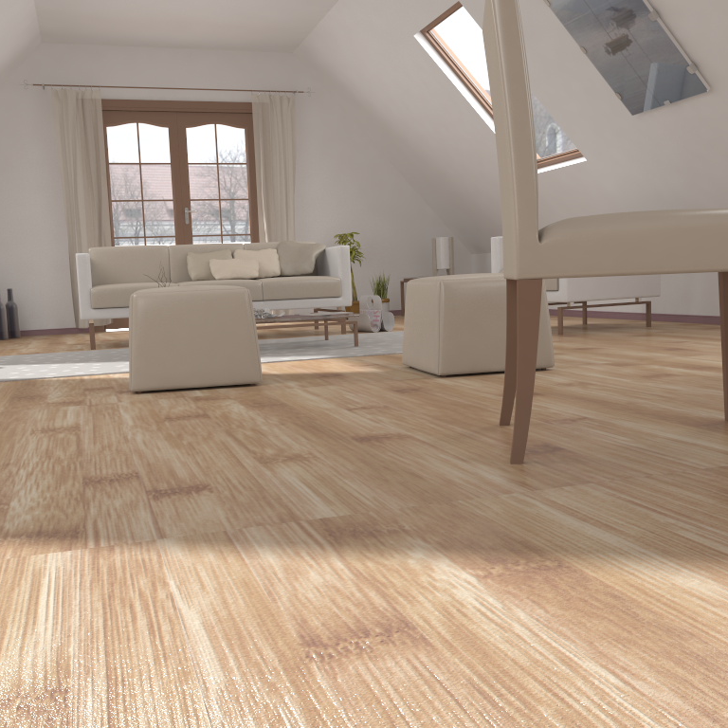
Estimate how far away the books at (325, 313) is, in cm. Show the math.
Opposite edges: (297, 314), (348, 316)
True span ~ 30.8 cm
Span in pixels = sqrt((348 - 297)**2 + (316 - 314)**2) = 51 px
Focal length ~ 840 px
Distance from the camera = focal length * true span / span in pixels = 840 * 30.8 / 51 = 507.3 cm
